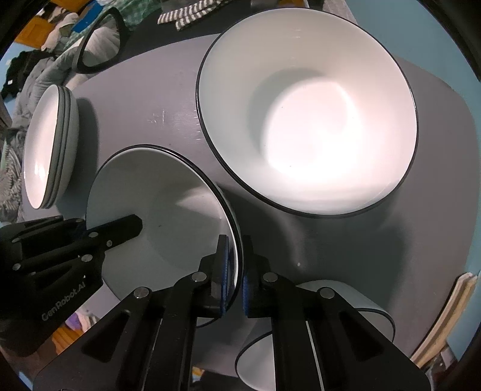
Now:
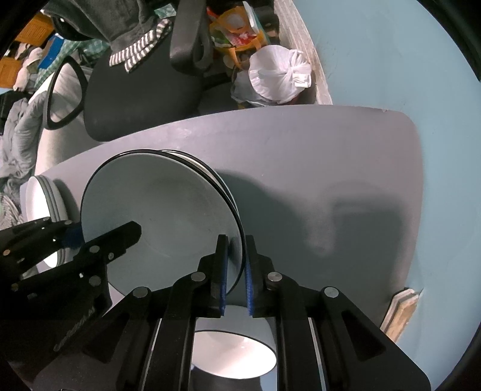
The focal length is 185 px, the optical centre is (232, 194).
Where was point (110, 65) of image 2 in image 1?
[159, 22]
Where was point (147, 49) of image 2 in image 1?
[204, 11]
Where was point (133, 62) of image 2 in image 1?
[186, 21]
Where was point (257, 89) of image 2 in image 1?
hidden
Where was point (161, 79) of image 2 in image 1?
hidden
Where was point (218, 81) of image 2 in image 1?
hidden
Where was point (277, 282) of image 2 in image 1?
on the gripper
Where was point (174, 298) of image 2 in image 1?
on the gripper
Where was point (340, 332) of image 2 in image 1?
on the gripper
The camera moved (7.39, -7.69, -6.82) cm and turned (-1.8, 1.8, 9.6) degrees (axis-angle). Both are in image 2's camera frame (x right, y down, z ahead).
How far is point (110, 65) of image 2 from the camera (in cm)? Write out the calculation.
Match in image 1: (159, 22)
Lens distortion: too large to triangulate
Estimated depth ≈ 40.2 cm
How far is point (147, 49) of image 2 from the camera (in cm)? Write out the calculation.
Match in image 1: (204, 11)
Lens distortion: too large to triangulate
Estimated depth ≈ 36.9 cm
